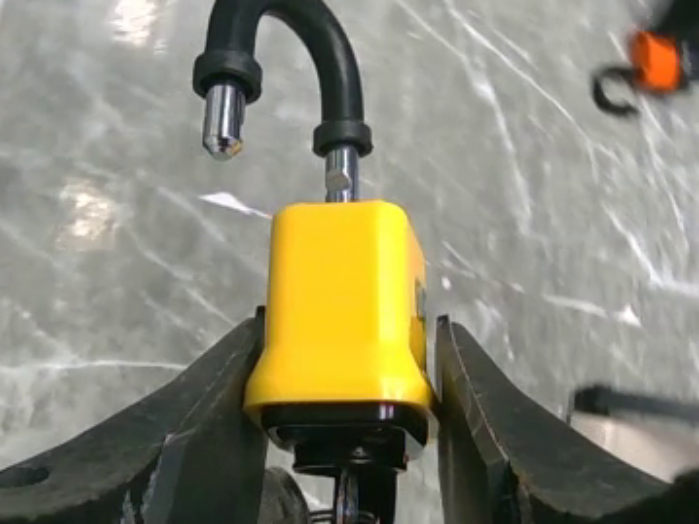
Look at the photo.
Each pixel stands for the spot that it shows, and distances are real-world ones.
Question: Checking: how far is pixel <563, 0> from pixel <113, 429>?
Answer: Approximately 48.3 cm

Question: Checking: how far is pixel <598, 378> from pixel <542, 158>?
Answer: Approximately 15.0 cm

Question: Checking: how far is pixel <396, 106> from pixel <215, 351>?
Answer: Approximately 32.1 cm

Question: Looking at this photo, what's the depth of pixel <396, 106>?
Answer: Approximately 42.5 cm

